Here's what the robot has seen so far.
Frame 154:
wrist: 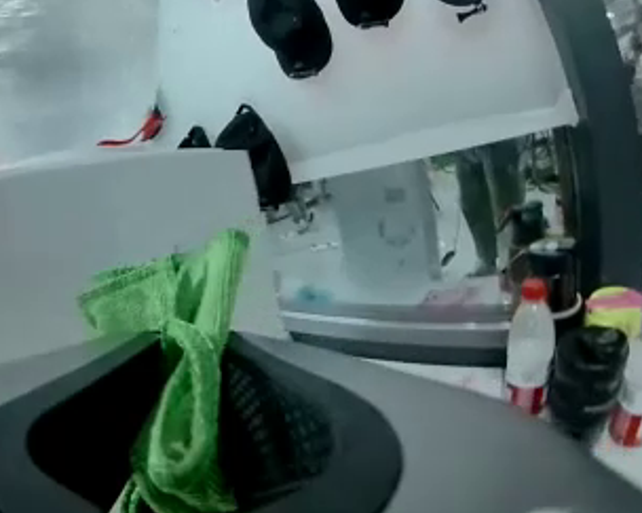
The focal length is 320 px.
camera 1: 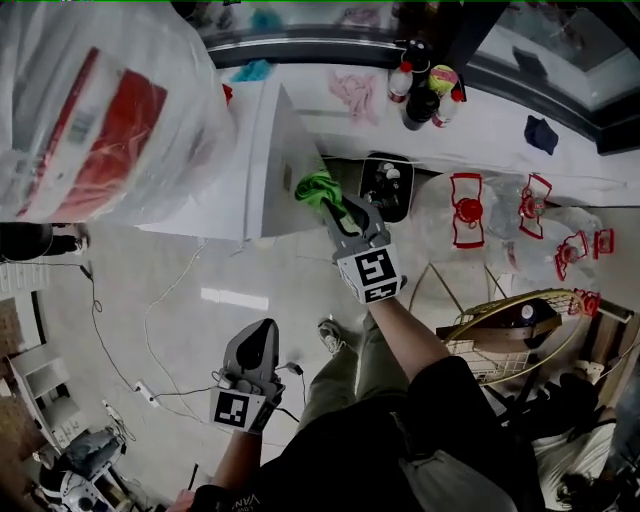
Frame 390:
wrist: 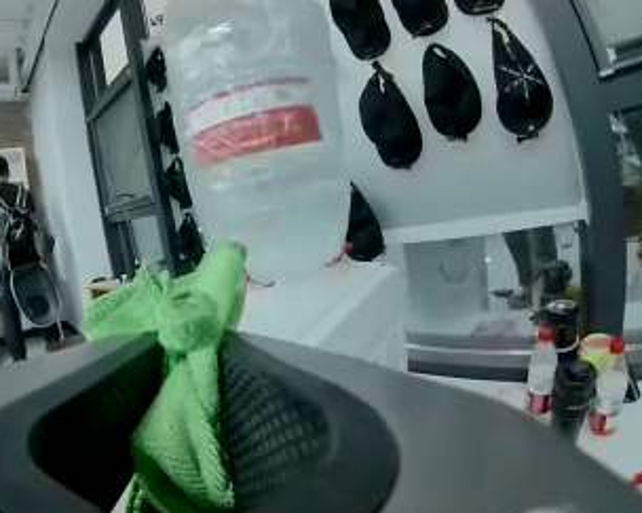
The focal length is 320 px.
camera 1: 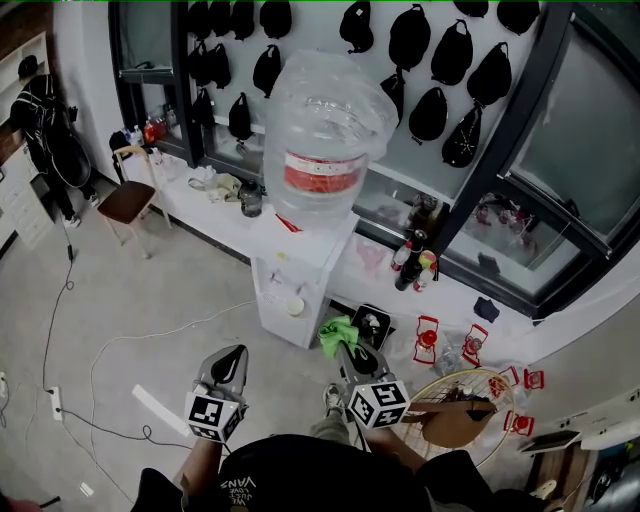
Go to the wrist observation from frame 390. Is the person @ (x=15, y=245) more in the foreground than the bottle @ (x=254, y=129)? No.
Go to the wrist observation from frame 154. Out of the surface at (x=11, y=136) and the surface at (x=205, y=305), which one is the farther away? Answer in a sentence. It's the surface at (x=11, y=136).
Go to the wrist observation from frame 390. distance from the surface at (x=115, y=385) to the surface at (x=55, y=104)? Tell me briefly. Best guess: 106.6 in.
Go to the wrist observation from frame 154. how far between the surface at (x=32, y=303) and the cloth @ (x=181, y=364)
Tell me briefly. 4.0 in or so.
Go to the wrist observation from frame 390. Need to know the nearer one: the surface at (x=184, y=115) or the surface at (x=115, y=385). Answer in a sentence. The surface at (x=115, y=385) is the nearer one.
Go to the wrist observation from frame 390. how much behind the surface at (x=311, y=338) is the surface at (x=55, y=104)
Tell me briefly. Something like 49.1 in.
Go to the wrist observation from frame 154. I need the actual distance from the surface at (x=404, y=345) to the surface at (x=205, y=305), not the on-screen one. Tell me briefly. Estimated: 25.4 in.
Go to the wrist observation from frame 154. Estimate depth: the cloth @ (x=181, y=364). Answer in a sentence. It's roughly 3.6 in from the lens.
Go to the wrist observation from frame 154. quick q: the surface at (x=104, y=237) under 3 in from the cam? No.
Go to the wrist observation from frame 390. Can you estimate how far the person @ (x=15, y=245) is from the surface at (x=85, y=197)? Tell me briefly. ~25.9 in
